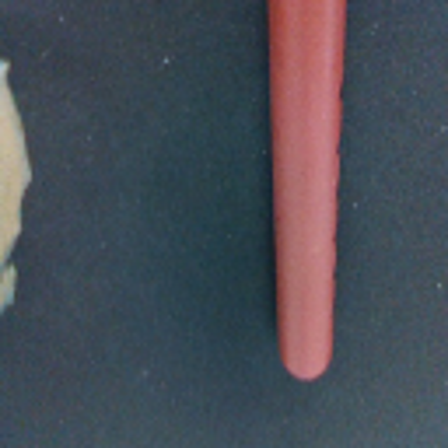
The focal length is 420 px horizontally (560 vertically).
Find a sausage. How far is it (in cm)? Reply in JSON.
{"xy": [306, 176], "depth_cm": 11.7}
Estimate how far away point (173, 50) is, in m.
0.12
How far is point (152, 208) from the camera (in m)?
0.14
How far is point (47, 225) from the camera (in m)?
0.14
